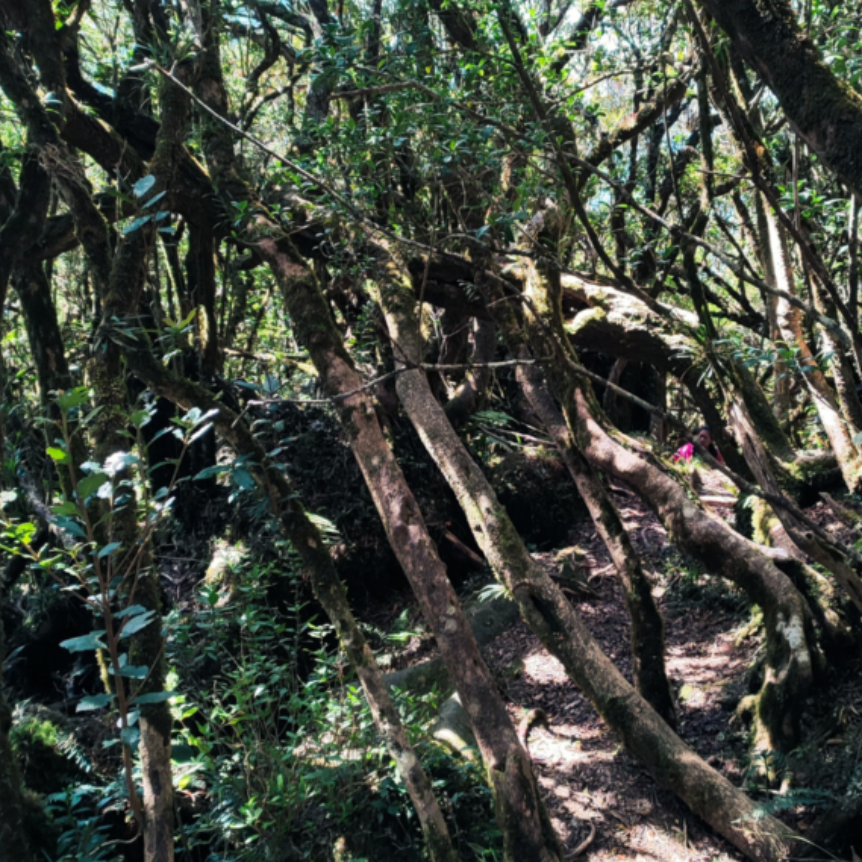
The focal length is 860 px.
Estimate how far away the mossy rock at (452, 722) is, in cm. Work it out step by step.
Opposite edges: (453, 692), (473, 761)
Actual size ~ 41.0 cm
Apparent size = sqrt((473 - 453)**2 + (761 - 692)**2) = 72 px
Depth = focal length * actual size / apparent size = 860 * 41.0 / 72 = 489.7 cm
